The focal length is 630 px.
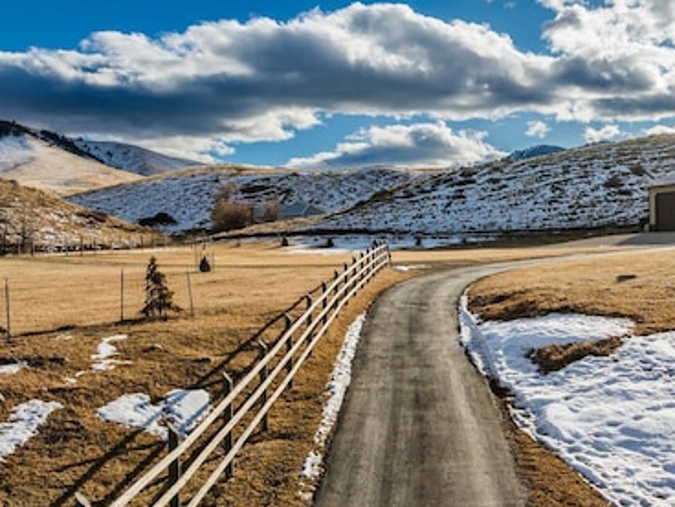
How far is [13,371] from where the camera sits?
47.9 feet

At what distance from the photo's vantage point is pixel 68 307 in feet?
78.8

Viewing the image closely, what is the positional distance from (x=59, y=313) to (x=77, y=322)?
110 inches

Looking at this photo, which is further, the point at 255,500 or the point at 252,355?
the point at 252,355

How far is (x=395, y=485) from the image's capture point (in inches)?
402

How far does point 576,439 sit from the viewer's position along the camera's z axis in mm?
11914

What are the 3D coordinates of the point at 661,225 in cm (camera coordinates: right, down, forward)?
(3484, -306, 6382)

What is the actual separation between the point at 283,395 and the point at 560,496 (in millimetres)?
7020

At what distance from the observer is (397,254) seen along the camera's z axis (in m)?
52.4

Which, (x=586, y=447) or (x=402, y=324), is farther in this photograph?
(x=402, y=324)

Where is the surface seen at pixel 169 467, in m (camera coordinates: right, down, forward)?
(-2.23, 2.90, 8.88)

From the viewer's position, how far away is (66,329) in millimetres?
18716

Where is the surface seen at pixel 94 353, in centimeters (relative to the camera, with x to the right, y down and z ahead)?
(-578, 243, 1613)

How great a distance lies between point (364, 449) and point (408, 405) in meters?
2.37

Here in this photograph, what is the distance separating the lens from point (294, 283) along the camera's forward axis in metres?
31.0

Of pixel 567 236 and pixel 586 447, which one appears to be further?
pixel 567 236

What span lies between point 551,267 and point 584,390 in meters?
19.1

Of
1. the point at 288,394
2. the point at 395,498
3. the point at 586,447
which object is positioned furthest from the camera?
the point at 288,394

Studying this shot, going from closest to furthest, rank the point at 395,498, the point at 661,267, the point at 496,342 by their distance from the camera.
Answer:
1. the point at 395,498
2. the point at 496,342
3. the point at 661,267

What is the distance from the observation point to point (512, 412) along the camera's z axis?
13.4 metres

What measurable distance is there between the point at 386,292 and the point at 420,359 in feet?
34.7

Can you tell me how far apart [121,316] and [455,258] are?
29.2 m

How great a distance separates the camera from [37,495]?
10.4 meters
